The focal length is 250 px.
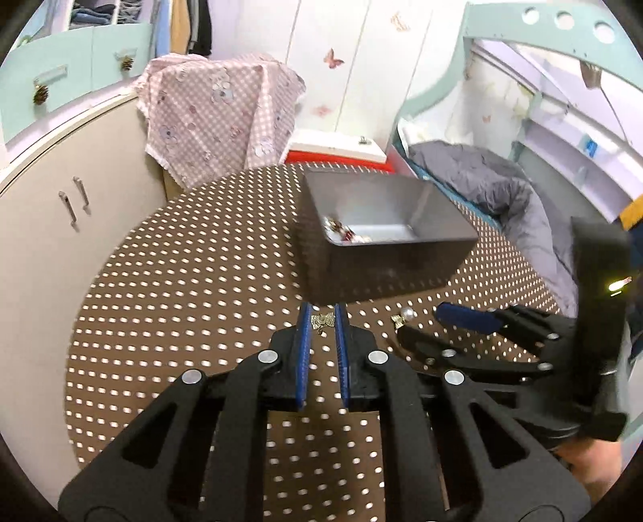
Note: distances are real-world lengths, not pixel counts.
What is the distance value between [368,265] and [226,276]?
0.109 meters

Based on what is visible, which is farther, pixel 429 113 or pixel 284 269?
pixel 429 113

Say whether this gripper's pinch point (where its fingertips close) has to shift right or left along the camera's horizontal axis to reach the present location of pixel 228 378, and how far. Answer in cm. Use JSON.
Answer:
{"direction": "left", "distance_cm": 2.9}

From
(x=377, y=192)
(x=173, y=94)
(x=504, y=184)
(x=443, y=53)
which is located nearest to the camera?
(x=377, y=192)

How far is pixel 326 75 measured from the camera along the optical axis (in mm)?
1212

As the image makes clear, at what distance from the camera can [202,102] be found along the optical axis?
66.7 cm

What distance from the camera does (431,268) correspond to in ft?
0.610

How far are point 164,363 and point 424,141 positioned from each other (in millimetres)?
1505

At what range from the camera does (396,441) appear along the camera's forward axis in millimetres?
45

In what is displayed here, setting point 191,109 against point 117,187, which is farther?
point 191,109

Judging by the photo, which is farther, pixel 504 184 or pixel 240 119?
pixel 504 184

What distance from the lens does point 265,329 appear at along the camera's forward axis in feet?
0.528

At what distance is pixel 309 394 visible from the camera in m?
0.134

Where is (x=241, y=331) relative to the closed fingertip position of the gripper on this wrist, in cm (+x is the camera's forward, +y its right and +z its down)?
(2.6, -5.5, 2.2)

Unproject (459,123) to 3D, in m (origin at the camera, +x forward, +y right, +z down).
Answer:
(1.405, 0.962, -0.883)

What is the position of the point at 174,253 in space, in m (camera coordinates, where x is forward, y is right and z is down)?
(0.190, -0.129, 0.005)

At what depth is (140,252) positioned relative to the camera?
7.16 inches

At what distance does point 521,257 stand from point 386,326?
0.285m

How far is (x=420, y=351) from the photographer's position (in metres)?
0.137

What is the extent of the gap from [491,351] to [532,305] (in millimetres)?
127

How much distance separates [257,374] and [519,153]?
2310mm

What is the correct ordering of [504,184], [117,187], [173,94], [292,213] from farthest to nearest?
[504,184] → [173,94] → [117,187] → [292,213]

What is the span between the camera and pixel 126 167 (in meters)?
0.603

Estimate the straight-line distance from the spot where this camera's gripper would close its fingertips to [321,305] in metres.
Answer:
0.054

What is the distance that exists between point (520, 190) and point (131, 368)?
1203mm

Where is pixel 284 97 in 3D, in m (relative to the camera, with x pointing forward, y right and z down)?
(1.020, -0.181, -0.716)

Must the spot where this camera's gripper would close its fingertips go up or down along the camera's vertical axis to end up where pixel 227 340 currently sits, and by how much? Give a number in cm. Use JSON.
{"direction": "down", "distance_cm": 2.6}
